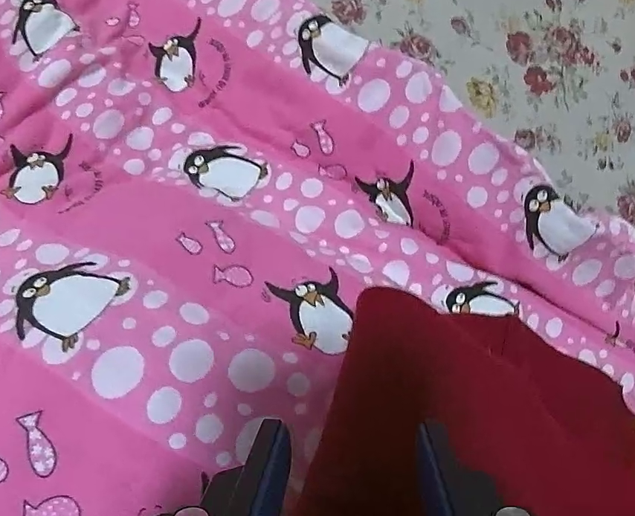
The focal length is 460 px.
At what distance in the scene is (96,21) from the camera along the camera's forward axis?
28.9 centimetres

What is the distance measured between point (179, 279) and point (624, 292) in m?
0.294

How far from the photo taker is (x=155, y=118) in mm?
294

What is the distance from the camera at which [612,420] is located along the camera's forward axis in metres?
0.228

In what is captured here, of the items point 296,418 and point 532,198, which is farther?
point 532,198

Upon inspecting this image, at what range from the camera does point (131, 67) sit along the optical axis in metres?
0.299

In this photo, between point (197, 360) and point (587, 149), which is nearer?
point (197, 360)

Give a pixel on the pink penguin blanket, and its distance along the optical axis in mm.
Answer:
(72, 231), 215 mm

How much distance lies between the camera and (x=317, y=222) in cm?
28.5

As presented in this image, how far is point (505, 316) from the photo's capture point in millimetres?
226

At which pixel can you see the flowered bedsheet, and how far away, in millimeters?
(614, 38), 275 millimeters

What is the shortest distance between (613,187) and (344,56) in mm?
216

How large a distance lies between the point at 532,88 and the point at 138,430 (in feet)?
1.064

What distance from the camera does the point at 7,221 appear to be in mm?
210

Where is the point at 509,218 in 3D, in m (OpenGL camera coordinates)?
(0.124, 0.028, -0.279)

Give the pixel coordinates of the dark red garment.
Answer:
[511,471]

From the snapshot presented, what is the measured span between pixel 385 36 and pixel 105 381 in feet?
0.955

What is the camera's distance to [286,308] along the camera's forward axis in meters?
0.222

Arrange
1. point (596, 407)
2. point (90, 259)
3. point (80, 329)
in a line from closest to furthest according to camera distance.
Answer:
1. point (80, 329)
2. point (90, 259)
3. point (596, 407)

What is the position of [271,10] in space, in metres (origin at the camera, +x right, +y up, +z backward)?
(-0.036, 0.180, -0.296)
